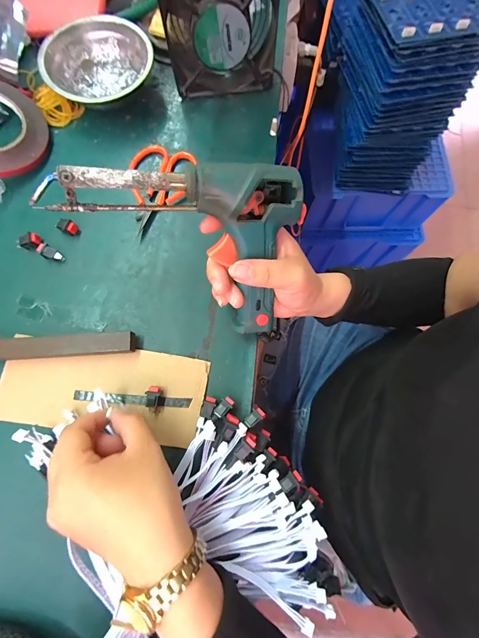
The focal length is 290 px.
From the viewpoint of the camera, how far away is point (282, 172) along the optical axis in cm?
21.6

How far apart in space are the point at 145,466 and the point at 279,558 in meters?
0.163

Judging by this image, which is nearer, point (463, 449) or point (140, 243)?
point (463, 449)

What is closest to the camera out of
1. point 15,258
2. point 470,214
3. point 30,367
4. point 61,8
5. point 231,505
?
point 231,505

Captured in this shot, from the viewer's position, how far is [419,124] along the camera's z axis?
550 millimetres

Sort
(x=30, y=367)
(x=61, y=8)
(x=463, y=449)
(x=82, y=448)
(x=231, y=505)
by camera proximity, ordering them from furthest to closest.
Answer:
(x=61, y=8), (x=30, y=367), (x=231, y=505), (x=82, y=448), (x=463, y=449)

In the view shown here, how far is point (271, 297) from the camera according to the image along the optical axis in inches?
10.58

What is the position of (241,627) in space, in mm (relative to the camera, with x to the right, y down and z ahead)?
(2, 213, 203)

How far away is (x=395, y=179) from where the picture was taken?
0.666 m

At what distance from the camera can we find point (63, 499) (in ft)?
0.596

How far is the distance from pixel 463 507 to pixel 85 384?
0.998 ft

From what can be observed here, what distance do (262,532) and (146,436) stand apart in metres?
0.135

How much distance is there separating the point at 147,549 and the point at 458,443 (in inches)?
7.80

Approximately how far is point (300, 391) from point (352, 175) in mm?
518

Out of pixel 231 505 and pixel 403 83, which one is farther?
pixel 403 83

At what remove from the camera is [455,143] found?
1.382 m

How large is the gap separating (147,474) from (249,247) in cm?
18.6

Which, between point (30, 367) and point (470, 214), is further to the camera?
point (470, 214)

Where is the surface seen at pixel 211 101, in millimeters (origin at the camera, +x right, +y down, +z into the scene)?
(-35, -278, 376)

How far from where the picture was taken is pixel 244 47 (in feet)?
1.082

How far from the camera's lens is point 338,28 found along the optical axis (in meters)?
0.623

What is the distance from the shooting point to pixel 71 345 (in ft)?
0.922

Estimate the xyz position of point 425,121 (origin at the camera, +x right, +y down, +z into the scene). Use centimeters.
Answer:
(34.3, -36.6, 54.4)
